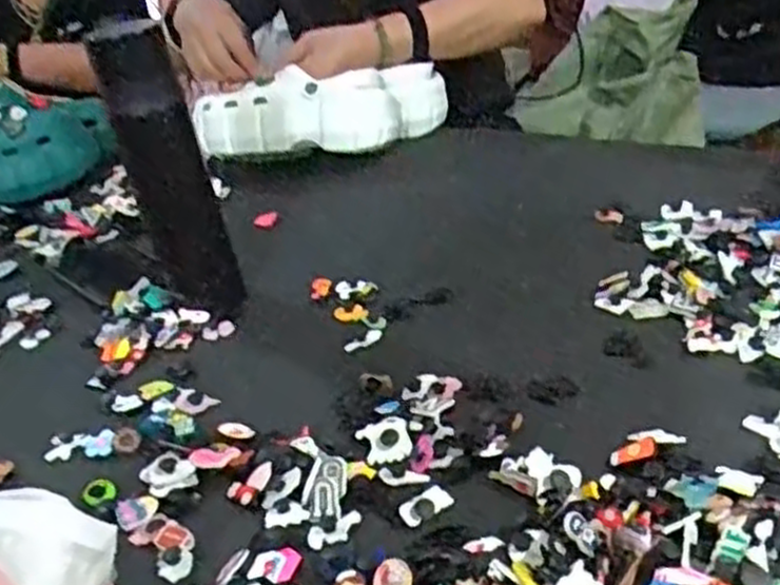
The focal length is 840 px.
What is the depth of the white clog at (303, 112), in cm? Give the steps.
Opposite edges: (191, 115), (448, 102)
Physical size ≈ 31.1 cm
Size in the image = √((448 − 191)² + (115 − 102)²) = 257 px
Distance from the camera = focal length × physical size / size in the image = 840 × 31.1 / 257 = 101.6 cm
